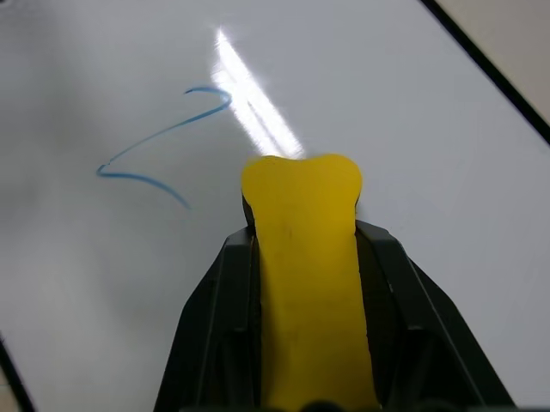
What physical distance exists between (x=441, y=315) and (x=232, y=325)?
0.129ft

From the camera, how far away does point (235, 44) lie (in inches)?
5.23

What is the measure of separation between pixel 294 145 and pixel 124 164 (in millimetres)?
63

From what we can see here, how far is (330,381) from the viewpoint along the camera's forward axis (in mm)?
75

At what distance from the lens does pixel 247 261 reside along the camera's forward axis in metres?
0.08

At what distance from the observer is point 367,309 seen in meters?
0.08

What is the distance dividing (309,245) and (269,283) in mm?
15

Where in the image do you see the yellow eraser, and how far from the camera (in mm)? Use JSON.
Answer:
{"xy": [302, 223], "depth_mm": 90}

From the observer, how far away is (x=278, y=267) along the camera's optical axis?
8.4 cm

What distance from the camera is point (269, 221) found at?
0.09 metres

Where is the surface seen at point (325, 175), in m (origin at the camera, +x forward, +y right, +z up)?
(0.098, 0.016, 0.009)

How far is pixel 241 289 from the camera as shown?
6.8 centimetres

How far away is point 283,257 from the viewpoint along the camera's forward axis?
0.280ft

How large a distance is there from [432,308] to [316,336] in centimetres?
2.7

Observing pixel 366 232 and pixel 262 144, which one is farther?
pixel 262 144

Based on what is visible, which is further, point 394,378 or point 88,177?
point 88,177

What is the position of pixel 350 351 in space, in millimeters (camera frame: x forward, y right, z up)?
(77, 18, -33)
